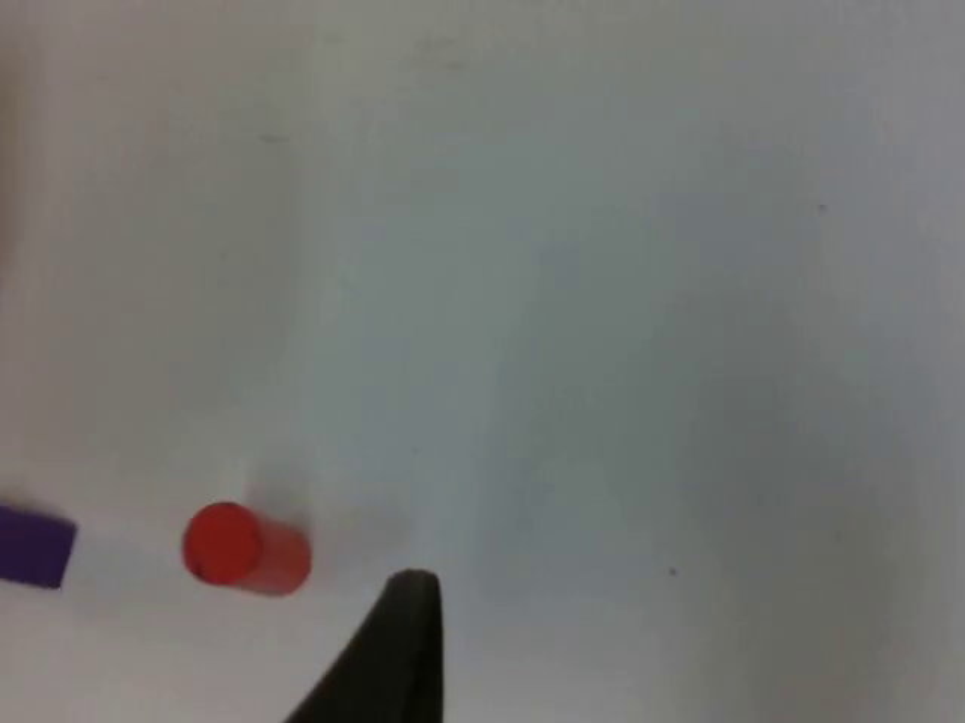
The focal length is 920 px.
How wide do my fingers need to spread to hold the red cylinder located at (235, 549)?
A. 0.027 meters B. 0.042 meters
A
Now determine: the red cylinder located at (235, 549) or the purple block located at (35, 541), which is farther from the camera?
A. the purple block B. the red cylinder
A
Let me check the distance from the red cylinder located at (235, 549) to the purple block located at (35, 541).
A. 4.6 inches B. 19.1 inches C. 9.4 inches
A
